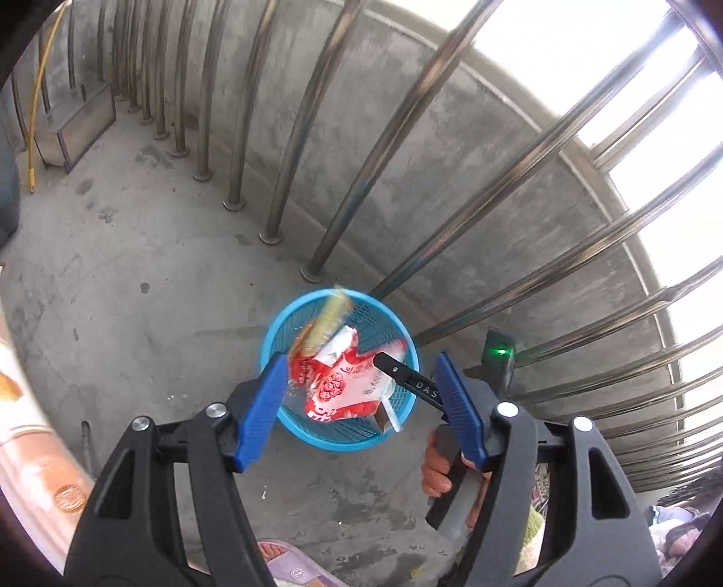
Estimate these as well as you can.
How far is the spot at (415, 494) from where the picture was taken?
It's 54 cm away.
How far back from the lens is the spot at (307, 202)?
It's 72 cm away.
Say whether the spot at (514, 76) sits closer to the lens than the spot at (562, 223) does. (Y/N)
Y
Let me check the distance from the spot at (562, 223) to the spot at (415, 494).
Close to 69 cm.
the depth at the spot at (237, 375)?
Maybe 53 cm.
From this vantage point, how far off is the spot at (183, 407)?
Looks like 45 cm.
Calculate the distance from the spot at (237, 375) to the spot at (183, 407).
Roughly 15 cm.
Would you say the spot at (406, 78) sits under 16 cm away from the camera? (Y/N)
N
